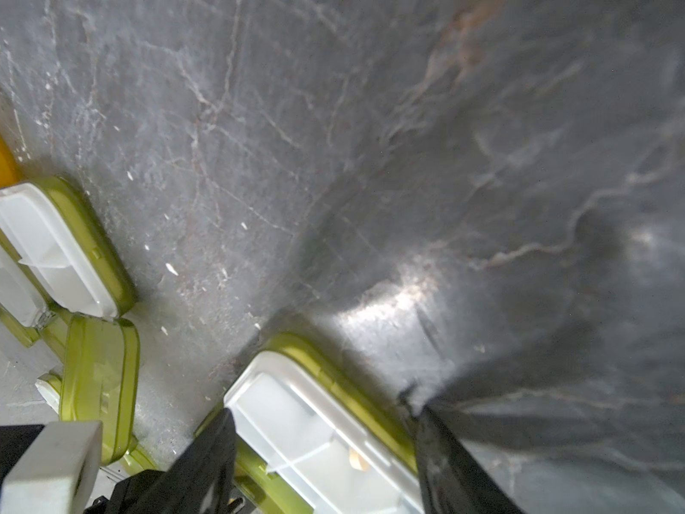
Input: How much farther from the camera is the tray at (x=302, y=427) than point (x=519, y=243)?
Output: 47 mm
Input: Say whether point (x=242, y=59) is located less than 29 mm from the camera that shot this. (Y/N)
Output: N
Input: camera to point (x=573, y=405) distance pls
Output: 74 mm
Input: What depth would a depth sensor at the camera report for point (x=236, y=62)?
Output: 70 mm
Input: When you look at this picture and think about how far things are from the camera, which would you say is nearer, point (x=176, y=242) or point (x=104, y=403)?
Output: point (x=176, y=242)
